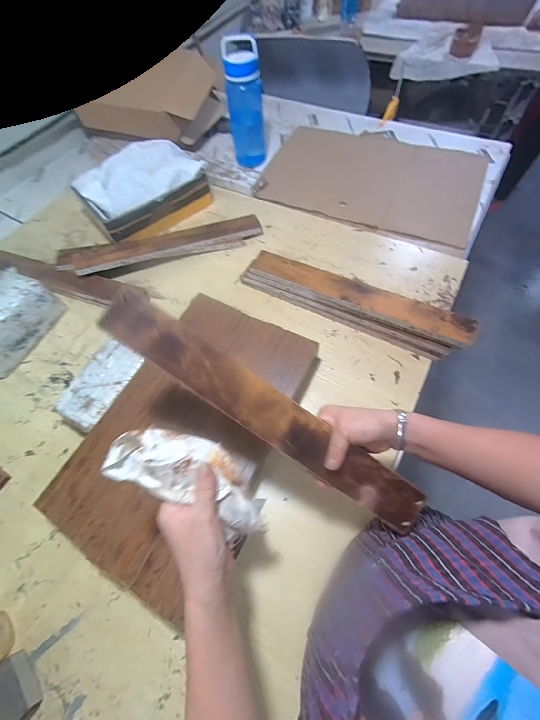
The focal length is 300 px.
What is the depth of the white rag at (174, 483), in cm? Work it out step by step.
Edge pixels: (111, 444), (262, 528)
True span ~ 19.9 cm
Span in the image = sqrt((262 - 111)**2 + (528 - 444)**2) = 173 px
Distance = focal length * true span / span in the image = 300 * 19.9 / 173 = 34.5 cm
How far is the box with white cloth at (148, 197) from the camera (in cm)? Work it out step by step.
Edge pixels: (97, 224), (204, 161)
True span ~ 34.5 cm
Span in the image = sqrt((204 - 97)**2 + (224 - 161)**2) = 124 px
Distance = focal length * true span / span in the image = 300 * 34.5 / 124 = 83.5 cm
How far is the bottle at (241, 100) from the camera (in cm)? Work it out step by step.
Edge pixels: (237, 34), (253, 168)
True span ~ 40.1 cm
Span in the image = sqrt((253 - 237)**2 + (168 - 34)**2) = 135 px
Distance = focal length * true span / span in the image = 300 * 40.1 / 135 = 89.1 cm
